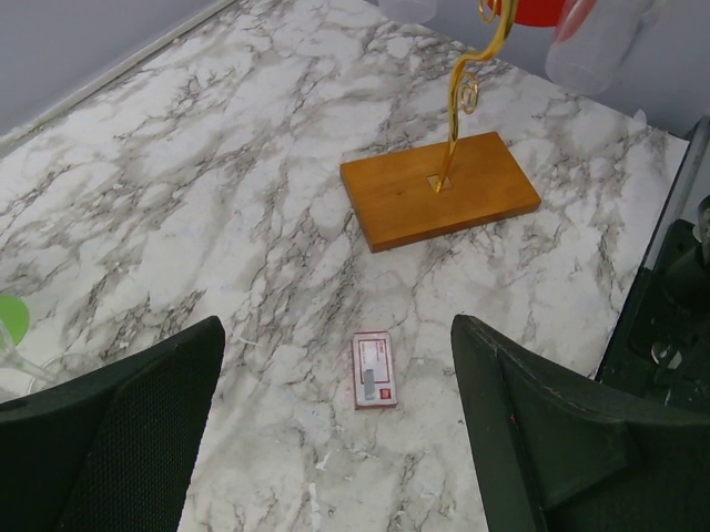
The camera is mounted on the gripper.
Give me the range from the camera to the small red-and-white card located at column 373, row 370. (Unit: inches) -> I'd say 15.9 inches.
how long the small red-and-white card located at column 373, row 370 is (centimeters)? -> Roughly 7.0 centimeters.
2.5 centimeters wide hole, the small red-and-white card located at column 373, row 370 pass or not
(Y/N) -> N
